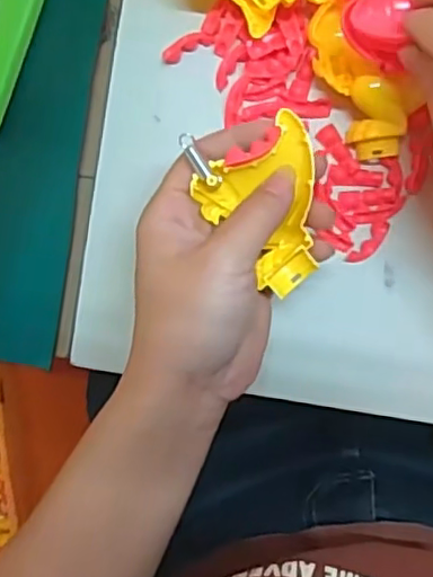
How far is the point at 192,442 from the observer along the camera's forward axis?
306 millimetres

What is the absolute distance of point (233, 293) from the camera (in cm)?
27.6

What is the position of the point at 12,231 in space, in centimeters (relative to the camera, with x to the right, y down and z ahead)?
(-11.5, -3.3, 38.9)

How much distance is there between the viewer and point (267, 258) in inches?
12.14

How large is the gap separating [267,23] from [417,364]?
200 mm

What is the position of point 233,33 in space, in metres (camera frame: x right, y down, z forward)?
(0.010, -0.136, 0.347)

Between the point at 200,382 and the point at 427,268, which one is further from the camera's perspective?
the point at 427,268

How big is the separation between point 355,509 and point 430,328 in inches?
4.22

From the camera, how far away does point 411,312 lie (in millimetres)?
358

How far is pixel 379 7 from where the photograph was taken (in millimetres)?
295

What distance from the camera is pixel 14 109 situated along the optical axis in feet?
1.215

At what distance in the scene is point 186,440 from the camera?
0.993 ft

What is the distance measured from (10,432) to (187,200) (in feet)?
0.790

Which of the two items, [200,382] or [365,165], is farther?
[365,165]

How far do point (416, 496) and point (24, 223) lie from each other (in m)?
0.271

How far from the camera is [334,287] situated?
14.21 inches

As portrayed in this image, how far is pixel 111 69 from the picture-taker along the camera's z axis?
364mm

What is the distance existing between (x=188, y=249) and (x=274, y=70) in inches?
4.85

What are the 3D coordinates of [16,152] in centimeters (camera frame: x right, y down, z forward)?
(-11.0, -7.6, 37.6)

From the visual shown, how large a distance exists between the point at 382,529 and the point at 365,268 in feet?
0.446

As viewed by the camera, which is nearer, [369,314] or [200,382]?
[200,382]
